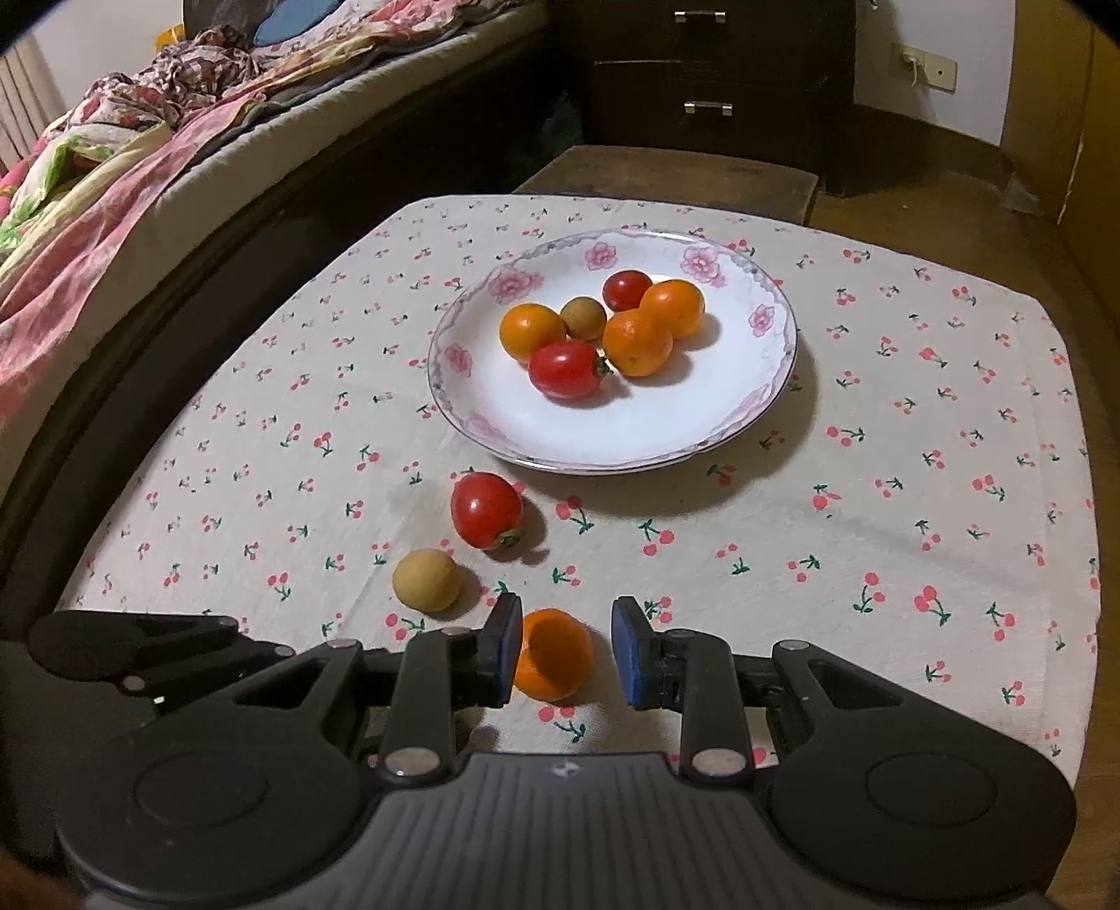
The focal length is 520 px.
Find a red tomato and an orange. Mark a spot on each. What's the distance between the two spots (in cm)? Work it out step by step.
Red tomato: at (488, 507), depth: about 21.4 cm
Orange: at (554, 665), depth: about 17.5 cm
Offset across the image: about 6.1 cm
Depth offset = 21.4 - 17.5 = 3.9 cm
Distance = sqrt(offset across the image^2 + depth offset^2) = sqrt(6.1^2 + 3.9^2) = 7.2 cm
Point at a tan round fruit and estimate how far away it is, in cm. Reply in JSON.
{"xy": [425, 579], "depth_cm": 20.5}
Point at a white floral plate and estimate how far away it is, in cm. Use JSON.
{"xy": [721, 377], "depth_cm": 25.3}
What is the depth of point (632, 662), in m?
0.103
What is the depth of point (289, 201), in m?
0.421
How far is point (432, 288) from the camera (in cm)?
36.4
